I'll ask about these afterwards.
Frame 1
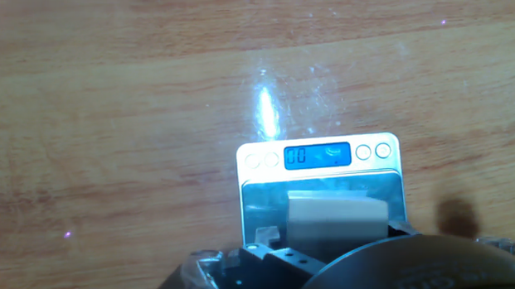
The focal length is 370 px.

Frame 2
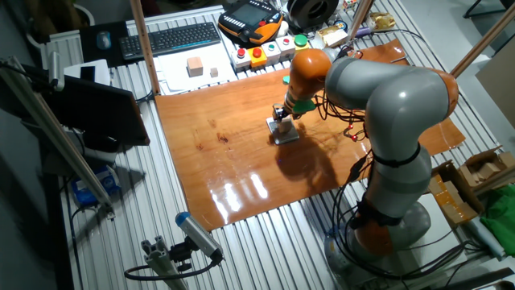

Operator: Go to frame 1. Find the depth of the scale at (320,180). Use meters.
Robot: Approx. 0.251 m.
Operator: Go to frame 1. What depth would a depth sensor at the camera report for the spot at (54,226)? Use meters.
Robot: Approx. 0.267 m.
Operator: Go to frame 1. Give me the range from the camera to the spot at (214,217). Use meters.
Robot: Approx. 0.264 m.
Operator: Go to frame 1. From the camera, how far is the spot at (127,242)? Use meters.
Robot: Approx. 0.265 m.
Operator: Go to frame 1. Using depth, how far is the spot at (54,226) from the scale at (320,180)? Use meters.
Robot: Approx. 0.189 m.
